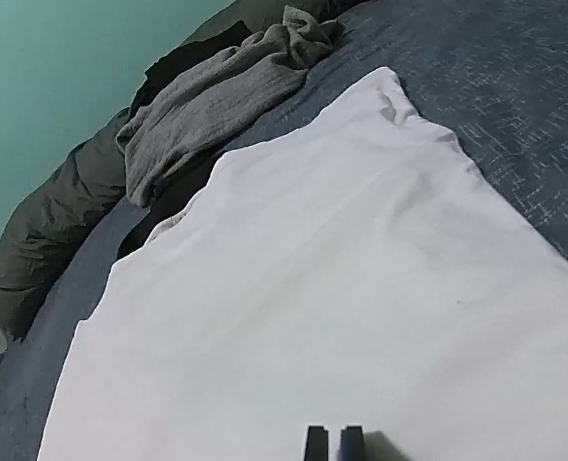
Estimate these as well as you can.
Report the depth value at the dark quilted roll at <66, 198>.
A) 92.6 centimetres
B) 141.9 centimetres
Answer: A
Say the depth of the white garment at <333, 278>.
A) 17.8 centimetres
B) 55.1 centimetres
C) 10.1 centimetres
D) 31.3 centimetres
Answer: A
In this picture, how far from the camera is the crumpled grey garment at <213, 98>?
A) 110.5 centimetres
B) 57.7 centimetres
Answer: B
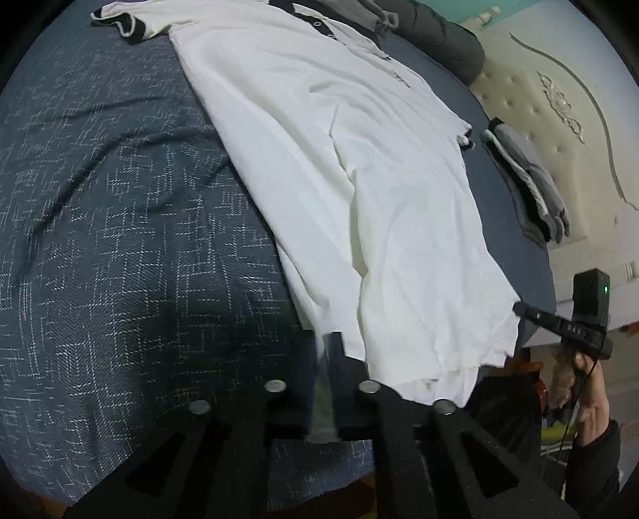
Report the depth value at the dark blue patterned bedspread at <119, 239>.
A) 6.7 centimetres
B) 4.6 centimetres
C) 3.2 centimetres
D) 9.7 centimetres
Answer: D
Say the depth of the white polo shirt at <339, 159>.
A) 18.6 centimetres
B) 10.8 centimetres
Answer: A
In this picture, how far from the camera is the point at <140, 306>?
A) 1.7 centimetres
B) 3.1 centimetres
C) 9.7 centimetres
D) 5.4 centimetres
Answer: C
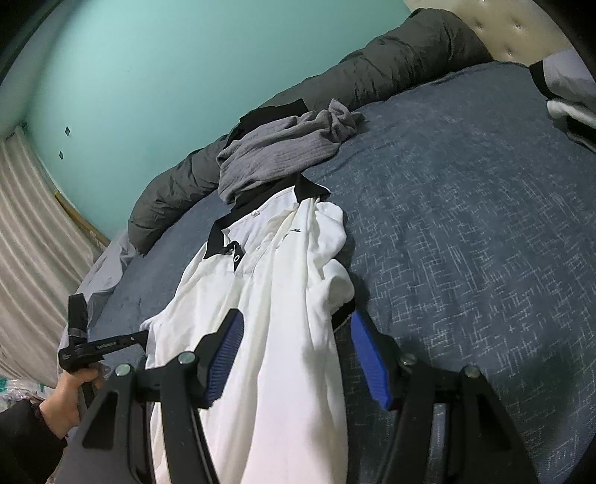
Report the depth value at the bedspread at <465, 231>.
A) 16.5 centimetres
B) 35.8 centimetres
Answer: A
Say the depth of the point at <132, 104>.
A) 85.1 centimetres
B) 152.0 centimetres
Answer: A
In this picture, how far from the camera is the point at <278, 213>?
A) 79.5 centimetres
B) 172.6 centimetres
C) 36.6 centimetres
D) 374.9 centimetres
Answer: C
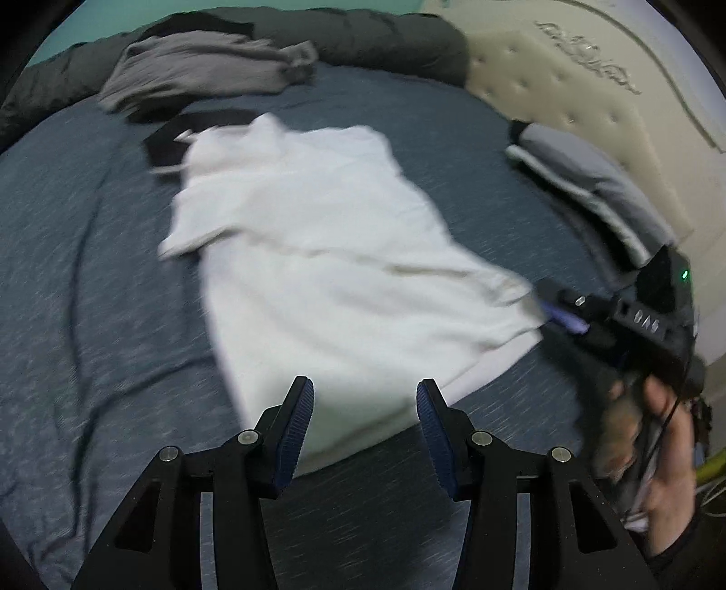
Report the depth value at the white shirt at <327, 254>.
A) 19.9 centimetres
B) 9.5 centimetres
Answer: A
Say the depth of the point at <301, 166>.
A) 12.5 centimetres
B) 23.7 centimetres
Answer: B
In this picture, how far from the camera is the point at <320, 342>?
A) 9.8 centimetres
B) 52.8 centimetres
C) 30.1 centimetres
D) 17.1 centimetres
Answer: D
